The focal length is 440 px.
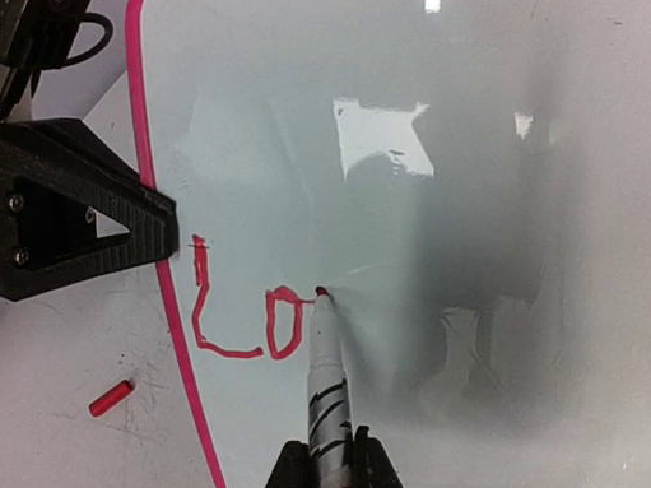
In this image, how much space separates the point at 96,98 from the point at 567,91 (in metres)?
0.747

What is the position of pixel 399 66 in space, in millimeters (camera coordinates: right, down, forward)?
(19, -46, 108)

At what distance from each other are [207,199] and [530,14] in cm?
11.1

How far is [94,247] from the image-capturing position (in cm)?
14.6

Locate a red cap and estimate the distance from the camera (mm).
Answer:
[111,398], 309 mm

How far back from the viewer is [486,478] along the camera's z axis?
14.7 cm

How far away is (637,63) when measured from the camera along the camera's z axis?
87mm

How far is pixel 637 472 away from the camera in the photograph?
127mm

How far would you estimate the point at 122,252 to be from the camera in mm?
143

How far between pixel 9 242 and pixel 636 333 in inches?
8.65

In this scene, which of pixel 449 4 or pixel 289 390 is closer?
pixel 449 4

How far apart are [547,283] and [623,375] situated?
0.153 ft

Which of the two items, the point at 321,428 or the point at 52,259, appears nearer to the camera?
the point at 321,428

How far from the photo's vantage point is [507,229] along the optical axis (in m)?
0.114

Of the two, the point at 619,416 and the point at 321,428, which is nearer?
the point at 321,428

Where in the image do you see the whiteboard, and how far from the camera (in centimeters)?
(505, 250), 11.7 centimeters

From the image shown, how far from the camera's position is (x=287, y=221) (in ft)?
0.438

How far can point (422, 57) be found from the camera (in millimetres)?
105

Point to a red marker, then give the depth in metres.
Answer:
(325, 384), 0.103 metres

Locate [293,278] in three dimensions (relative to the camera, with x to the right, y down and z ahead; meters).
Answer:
(-0.010, 0.011, 0.140)
